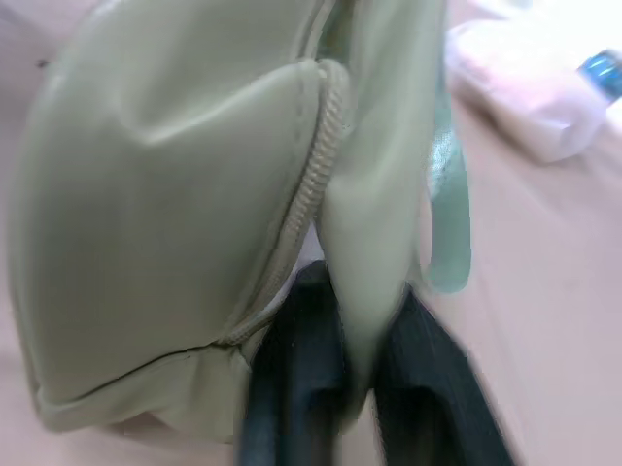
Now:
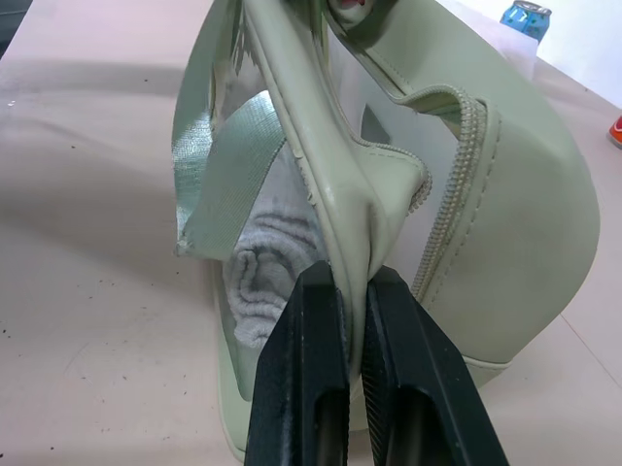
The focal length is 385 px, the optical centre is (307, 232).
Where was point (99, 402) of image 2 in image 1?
out of view
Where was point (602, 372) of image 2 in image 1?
out of view
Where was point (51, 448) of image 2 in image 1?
out of view
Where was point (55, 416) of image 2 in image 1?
out of view
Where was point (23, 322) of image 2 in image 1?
out of view
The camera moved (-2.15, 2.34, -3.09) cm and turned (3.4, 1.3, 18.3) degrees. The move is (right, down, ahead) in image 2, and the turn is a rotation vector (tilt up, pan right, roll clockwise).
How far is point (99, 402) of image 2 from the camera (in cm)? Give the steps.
Same point in image 1: out of view, so can't triangulate
Depth by eye ≈ 16.4 cm
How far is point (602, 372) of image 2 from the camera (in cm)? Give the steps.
Same point in image 1: out of view, so can't triangulate
Depth by eye ≈ 22.1 cm
